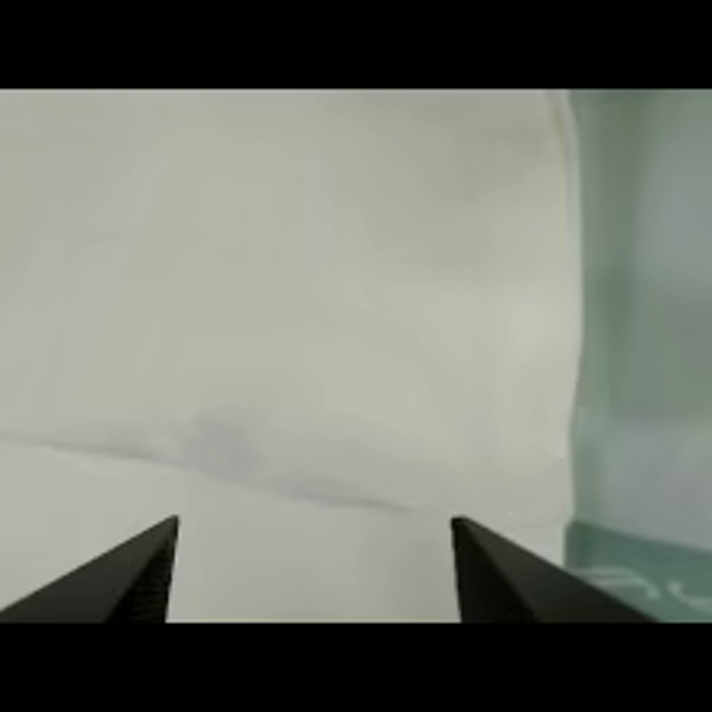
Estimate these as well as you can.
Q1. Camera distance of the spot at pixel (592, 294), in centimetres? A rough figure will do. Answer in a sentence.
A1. The depth is 21 cm.

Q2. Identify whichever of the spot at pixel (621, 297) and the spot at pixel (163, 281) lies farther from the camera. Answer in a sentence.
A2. That would be the spot at pixel (163, 281).

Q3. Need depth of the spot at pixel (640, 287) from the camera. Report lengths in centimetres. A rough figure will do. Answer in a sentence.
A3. That's 20 cm.

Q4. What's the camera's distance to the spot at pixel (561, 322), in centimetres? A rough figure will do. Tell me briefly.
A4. 22 cm or so.

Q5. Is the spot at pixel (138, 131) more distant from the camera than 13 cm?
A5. yes

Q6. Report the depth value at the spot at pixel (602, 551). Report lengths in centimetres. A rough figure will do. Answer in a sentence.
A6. I'd say 24 cm.

